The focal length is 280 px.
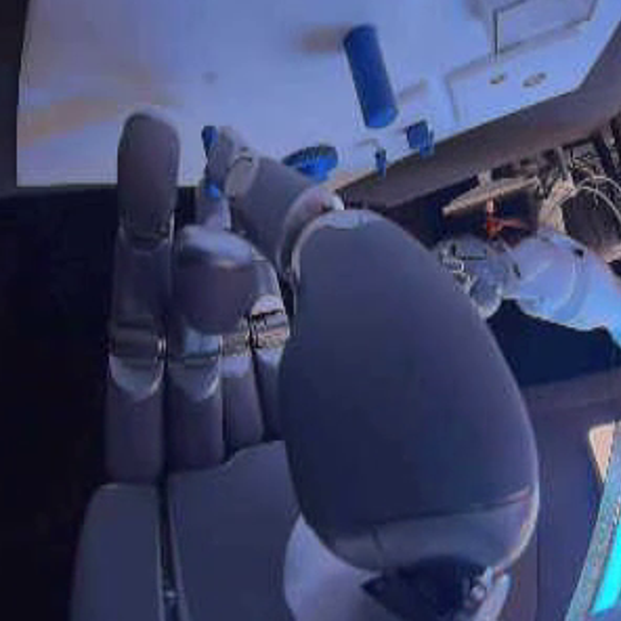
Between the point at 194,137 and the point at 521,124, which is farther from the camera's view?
the point at 521,124

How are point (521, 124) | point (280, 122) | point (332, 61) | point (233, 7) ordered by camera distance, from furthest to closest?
point (521, 124) > point (280, 122) > point (332, 61) > point (233, 7)

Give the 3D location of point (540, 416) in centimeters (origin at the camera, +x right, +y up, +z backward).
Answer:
(195.8, -78.5, -190.2)

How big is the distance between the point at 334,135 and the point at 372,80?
5.09 inches

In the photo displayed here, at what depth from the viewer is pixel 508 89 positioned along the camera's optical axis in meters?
0.185

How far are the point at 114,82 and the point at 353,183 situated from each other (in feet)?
1.199

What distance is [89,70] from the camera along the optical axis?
0.246 ft

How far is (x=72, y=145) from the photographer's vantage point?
0.112 m

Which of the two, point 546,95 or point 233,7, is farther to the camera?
point 546,95

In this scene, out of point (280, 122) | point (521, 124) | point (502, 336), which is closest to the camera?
point (280, 122)

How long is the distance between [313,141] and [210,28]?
5.85 inches

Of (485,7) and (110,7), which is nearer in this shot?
(110,7)

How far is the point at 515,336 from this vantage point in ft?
7.012

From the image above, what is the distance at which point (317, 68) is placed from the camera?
132mm

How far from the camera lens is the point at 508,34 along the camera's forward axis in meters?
0.098

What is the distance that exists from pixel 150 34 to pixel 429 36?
14.7 cm

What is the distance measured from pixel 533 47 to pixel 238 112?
0.693 ft

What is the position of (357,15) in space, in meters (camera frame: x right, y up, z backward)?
(0.022, 0.110, -0.101)

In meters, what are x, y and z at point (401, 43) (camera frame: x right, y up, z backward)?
(0.053, 0.121, -0.126)

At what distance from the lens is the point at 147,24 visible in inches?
2.77

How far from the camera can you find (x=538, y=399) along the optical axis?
6.581 feet

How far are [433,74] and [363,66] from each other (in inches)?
4.03

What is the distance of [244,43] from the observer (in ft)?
0.325
